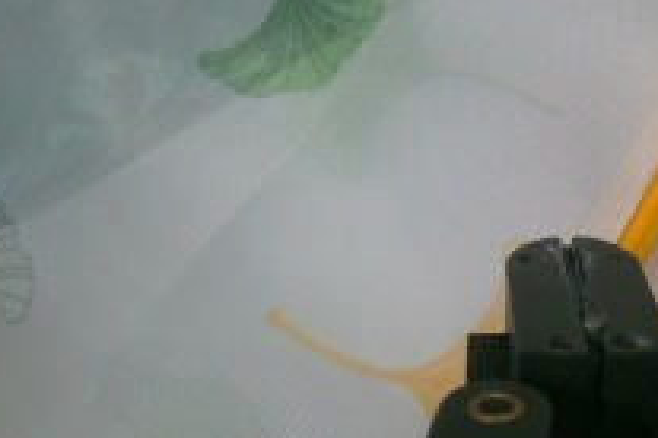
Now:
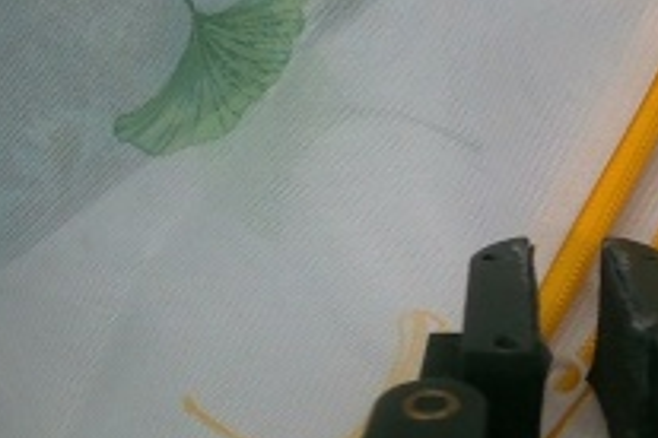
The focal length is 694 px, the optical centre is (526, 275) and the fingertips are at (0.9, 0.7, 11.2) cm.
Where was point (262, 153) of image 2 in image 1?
[354, 102]
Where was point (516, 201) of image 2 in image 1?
[593, 165]
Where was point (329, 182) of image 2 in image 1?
[416, 133]
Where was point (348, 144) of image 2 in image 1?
[435, 100]
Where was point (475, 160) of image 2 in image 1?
[555, 124]
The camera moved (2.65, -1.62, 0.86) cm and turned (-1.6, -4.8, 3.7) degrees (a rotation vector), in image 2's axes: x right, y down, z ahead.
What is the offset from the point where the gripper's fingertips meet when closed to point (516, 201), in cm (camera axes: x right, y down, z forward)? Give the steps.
Same point in image 1: (593, 165)
Lens distortion: small
Without the rotation = (593, 165) rotated by (1.6, 4.8, -3.7) degrees = (645, 138)
Disparity in x = 645 − 516 = 129 px
Pixels from centre = 645 − 526 = 119 px
Depth = (focal length × move right − pixels from centre × move ahead) ÷ disparity = (694 × 2.65 − 119 × 0.86) ÷ 129 = (1839.1 − 102.34) ÷ 129 = 1736.76 ÷ 129 = 13.5 cm
Right of the camera = (x − centre x) × depth ÷ focal length = (516 − 526) × 13.5 ÷ 694 = -0.2 cm
Down from the camera = (y − centre y) × depth ÷ focal length = (201 − 275) × 13.5 ÷ 694 = -1.4 cm
Offset = (right, down, depth) − fingertips = (-0.2, -1.4, 13.5) − (0.9, 0.7, 11.2) = (-1.1, -2.1, 2.3) cm
Would closing now pinch that exact spot? no
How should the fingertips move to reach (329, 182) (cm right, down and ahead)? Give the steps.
Same point in image 1: (416, 133)
Lens distortion: small
Without the rotation = (416, 133) rotated by (1.6, 4.8, -3.7) degrees = (465, 120)
Disparity in x = 465 − 329 = 136 px
Pixels from centre = 465 − 526 = -61 px
Depth = (focal length × move right − pixels from centre × move ahead) ÷ disparity = (694 × 2.65 − (-61) × 0.86) ÷ 136 = (1839.1 − (-52.46)) ÷ 136 = 1891.56 ÷ 136 = 13.9 cm
Right of the camera = (x − centre x) × depth ÷ focal length = (329 − 526) × 13.9 ÷ 694 = -3.9 cm
Down from the camera = (y − centre y) × depth ÷ focal length = (182 − 275) × 13.9 ÷ 694 = -1.9 cm
Offset = (right, down, depth) − fingertips = (-3.9, -1.9, 13.9) − (0.9, 0.7, 11.2) = (-4.8, -2.6, 2.7) cm
Would closing now pinch that exact spot? no
